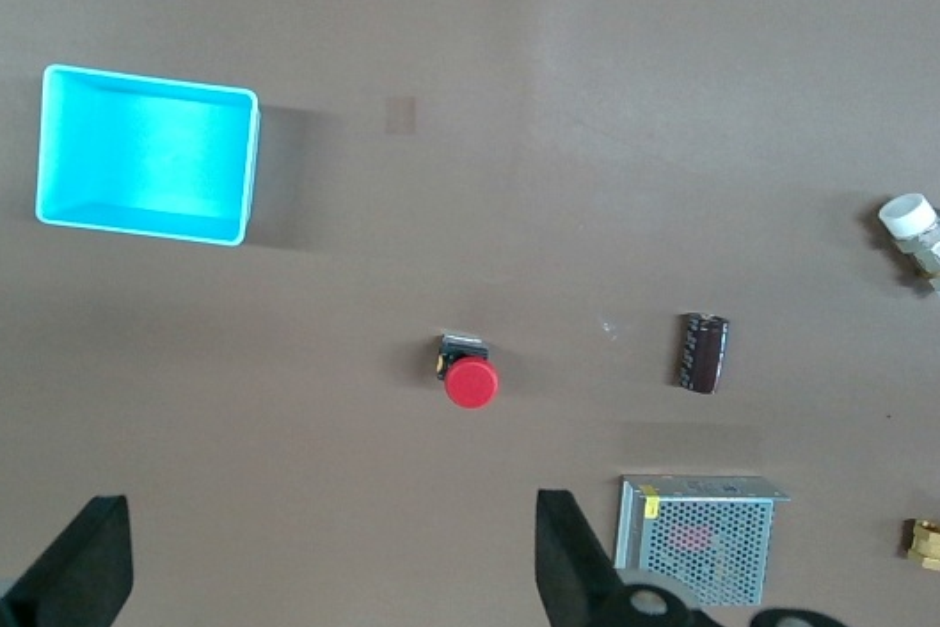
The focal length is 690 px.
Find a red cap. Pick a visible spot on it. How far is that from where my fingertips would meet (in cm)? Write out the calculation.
Where the fingertips would meet: at (337, 509), depth: about 16.4 cm
Red cap: at (471, 379), depth: about 49.9 cm
Ahead = object depth - fingertip depth = 49.9 - 16.4 = 33.5 cm
Right of the fingertips: about 7.6 cm
Down from the fingertips: about 3.2 cm
Straight-line distance = sqrt(ahead^2 + right^2 + down^2) = sqrt(33.5^2 + 7.6^2 + 3.2^2) = 34.5 cm
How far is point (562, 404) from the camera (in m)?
0.58
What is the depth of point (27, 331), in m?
0.56
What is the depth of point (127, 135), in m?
0.54
